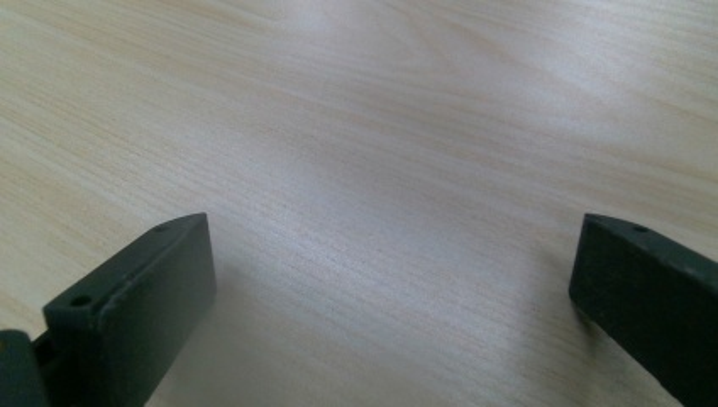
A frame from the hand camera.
Q1. Please report the distance between the lens and the table at x=381, y=102.
a: 2.4 cm b: 7.2 cm c: 12.4 cm d: 4.2 cm
A1. c

Q2. Judging from the image, how far is the table at x=381, y=102 from the spot at x=176, y=268?
a: 5.5 cm b: 3.7 cm c: 8.4 cm d: 12.6 cm
A2. c

Q3. Work out how far the spot at x=237, y=317 is from the camera's viewpoint.
a: 5.6 cm b: 3.3 cm c: 15.6 cm d: 9.3 cm
A3. d

